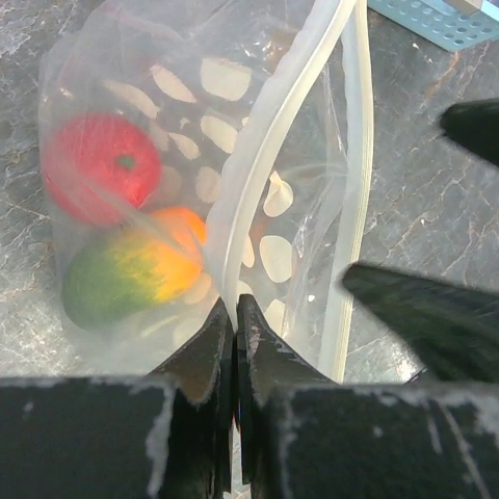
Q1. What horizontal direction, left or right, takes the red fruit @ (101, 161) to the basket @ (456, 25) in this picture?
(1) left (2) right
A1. 2

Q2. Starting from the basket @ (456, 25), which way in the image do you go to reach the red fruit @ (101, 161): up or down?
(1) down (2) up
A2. 1

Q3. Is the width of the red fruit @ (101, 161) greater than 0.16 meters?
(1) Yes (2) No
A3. 2

